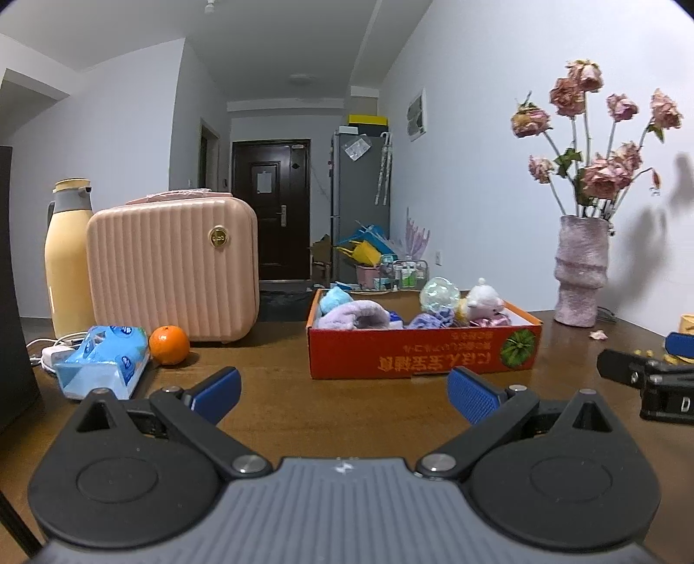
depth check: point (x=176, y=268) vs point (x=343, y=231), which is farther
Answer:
point (x=343, y=231)
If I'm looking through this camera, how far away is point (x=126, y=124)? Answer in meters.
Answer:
2.11
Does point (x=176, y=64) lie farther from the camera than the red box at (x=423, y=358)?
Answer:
Yes.
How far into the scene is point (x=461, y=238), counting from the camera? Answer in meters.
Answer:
1.65
